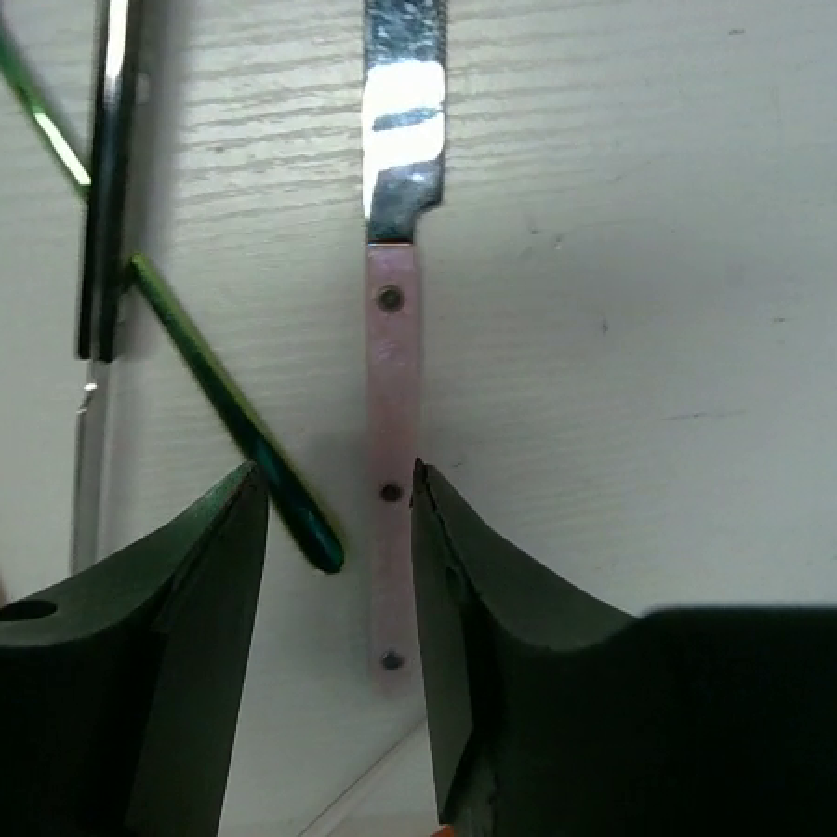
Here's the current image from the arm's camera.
Query: Given the gripper's current pointing direction, how far ahead of the fingertips is the knife at [402, 112]?
[1] 0.121 meters
[2] 0.069 meters
[3] 0.213 meters
[4] 0.374 meters
Result: 2
Query: fingers to the ridged handle at [391, 278] how far
[1] 0.024 meters
[2] 0.049 meters
[3] 0.012 meters
Result: 2
Query: Relative to the TCP, is the knife at [402, 112] off to the right?
[1] Yes
[2] No
Result: 1
